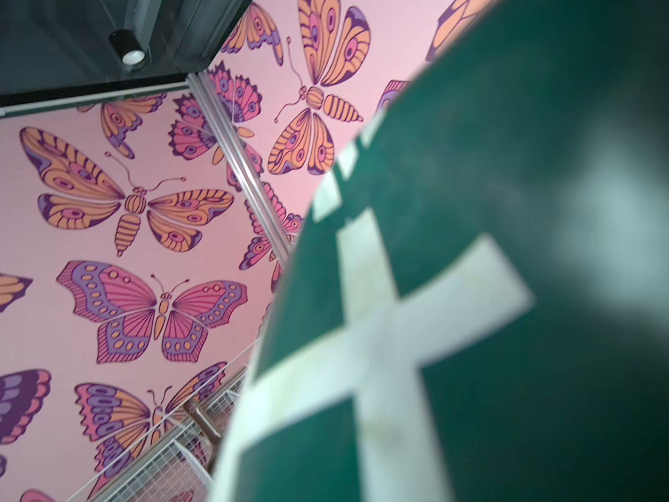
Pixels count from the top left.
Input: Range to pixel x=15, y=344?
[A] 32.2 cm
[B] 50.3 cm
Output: B
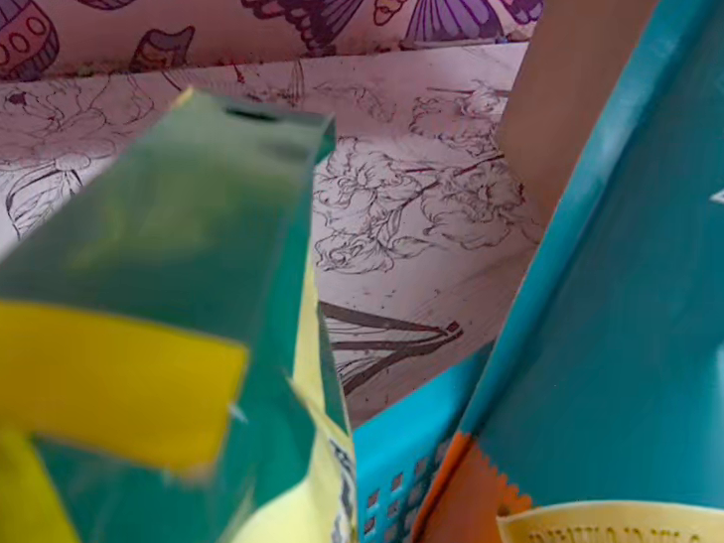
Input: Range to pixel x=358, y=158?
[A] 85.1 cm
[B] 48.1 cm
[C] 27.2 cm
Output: B
